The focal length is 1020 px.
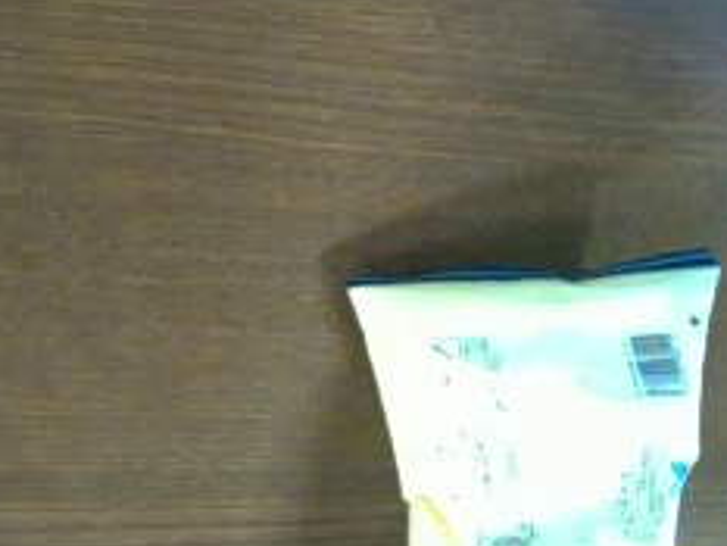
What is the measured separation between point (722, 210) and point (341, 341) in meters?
0.17

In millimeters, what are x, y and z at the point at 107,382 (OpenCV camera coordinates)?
(-99, 42, 389)

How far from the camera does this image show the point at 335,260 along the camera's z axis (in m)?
0.41

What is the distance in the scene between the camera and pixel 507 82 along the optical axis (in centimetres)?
42.4

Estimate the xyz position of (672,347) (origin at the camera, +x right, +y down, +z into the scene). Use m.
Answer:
(0.106, 0.025, 0.364)

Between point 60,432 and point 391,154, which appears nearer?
point 60,432

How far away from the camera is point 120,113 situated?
0.39 metres

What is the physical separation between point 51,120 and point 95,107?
0.02 meters

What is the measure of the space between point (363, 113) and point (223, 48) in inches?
2.47

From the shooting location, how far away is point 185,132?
39.7 centimetres

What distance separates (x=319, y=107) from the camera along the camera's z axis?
408 millimetres

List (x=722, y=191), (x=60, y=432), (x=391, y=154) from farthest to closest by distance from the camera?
1. (x=722, y=191)
2. (x=391, y=154)
3. (x=60, y=432)

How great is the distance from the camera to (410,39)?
16.37 inches

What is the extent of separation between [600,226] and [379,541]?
6.17 inches

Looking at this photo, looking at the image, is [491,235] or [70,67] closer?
[70,67]

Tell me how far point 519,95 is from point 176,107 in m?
0.14

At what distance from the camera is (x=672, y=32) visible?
0.44 meters

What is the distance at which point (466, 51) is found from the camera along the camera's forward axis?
42.0cm

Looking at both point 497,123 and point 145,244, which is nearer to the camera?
point 145,244

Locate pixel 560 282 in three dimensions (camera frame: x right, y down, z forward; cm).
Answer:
(7.1, 0.3, 38.1)

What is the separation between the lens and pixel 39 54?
1.265 ft

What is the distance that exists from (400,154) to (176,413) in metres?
0.14

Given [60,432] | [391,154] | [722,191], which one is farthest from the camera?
[722,191]
